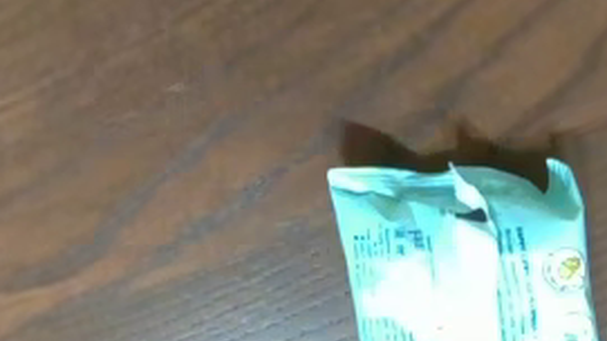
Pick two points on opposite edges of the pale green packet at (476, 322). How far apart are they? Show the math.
Actual size ≈ 6.9 cm
Opposite edges: (361, 339), (591, 306)
Size in the image = √((591 − 361)² + (339 − 306)²) = 232 px
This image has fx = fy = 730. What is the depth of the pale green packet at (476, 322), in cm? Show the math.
Depth = focal length × actual size / size in the image = 730 × 6.9 / 232 = 21.7 cm
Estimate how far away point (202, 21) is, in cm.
27.0
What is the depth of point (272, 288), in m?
0.260
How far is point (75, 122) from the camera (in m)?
0.283
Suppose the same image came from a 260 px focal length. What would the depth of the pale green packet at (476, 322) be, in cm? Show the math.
Depth = focal length × actual size / size in the image = 260 × 6.9 / 232 = 7.7 cm
